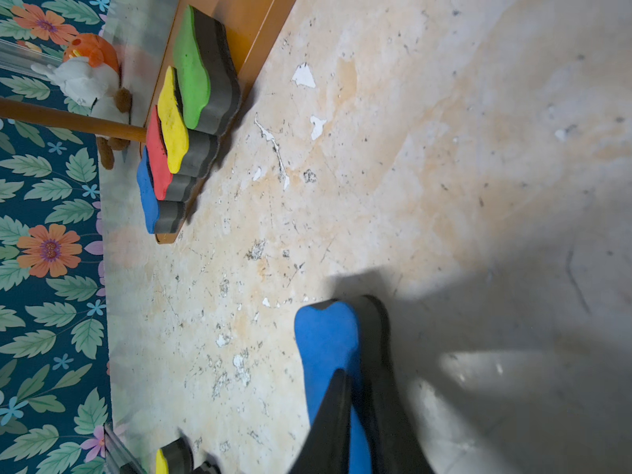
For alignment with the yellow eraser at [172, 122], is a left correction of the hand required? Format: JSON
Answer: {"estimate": true}
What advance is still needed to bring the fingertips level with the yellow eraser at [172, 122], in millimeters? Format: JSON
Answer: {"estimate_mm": 129}
